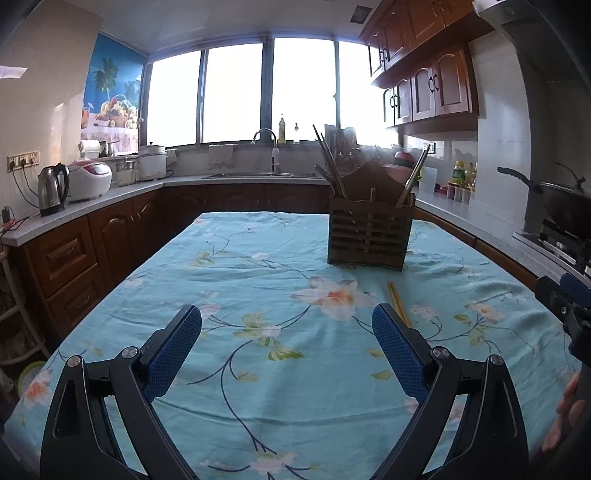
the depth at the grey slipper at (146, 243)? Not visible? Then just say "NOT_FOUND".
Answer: NOT_FOUND
Can you tell how far the spot at pixel (453, 232) is from the camera?
Answer: 59.7 centimetres.
